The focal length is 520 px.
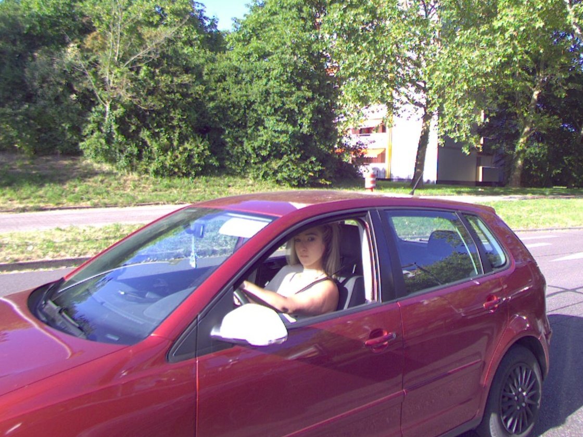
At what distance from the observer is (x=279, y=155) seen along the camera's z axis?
2252 centimetres

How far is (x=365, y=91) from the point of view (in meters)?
21.0

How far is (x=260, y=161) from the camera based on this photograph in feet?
72.6

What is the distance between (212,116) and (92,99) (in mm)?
4758

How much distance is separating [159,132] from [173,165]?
139 centimetres

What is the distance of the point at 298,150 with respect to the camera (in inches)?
904

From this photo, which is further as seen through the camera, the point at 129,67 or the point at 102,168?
the point at 129,67

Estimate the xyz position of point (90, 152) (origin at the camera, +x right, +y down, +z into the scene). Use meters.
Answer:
(-7.12, -2.29, 18.82)

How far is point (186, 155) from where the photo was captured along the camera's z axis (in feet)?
68.0

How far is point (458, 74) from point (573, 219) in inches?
272

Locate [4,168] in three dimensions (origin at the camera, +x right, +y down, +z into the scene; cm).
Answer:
(-955, -163, 1788)

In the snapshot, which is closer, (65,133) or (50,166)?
(50,166)

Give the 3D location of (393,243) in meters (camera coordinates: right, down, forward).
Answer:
(0.84, 0.20, 4.20)

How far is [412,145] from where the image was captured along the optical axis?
4582 cm

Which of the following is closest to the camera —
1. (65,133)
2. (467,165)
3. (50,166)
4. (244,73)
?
(50,166)

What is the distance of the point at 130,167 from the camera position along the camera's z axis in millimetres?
19744

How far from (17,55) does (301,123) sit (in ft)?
39.2

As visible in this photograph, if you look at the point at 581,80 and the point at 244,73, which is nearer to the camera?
the point at 244,73

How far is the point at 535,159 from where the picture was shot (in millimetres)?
36814

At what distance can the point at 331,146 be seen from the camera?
2395 centimetres

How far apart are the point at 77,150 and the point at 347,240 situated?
18445mm

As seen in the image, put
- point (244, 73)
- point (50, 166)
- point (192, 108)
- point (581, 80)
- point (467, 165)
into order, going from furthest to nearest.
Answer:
point (467, 165)
point (581, 80)
point (244, 73)
point (192, 108)
point (50, 166)

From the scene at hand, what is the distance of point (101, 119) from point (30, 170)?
3130 millimetres
